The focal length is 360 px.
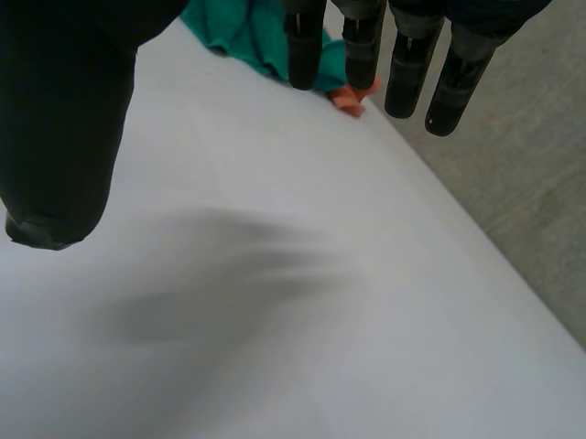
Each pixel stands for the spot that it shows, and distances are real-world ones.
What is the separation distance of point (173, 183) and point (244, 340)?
0.377 ft

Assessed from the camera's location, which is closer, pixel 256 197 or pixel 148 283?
pixel 148 283

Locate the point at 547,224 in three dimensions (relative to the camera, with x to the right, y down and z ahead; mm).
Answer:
(413, 13, 574)

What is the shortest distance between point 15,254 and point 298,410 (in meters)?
0.151

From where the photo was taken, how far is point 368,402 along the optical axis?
212mm

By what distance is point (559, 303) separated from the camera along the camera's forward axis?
0.556 meters

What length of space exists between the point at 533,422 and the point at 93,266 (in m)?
0.360

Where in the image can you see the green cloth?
[248, 31]

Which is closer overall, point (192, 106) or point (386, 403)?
point (386, 403)

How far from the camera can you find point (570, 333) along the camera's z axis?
54.2 cm

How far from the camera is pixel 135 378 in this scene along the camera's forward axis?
0.148m

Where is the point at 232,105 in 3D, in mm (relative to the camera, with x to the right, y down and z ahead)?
(-59, -114, 371)

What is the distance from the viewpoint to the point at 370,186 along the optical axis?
44.3 cm

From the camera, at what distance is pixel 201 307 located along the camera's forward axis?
7.48 inches

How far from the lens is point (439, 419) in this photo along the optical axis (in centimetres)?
23.7

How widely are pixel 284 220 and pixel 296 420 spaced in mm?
146

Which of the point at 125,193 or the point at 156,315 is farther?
the point at 125,193

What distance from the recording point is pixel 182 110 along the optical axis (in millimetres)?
311
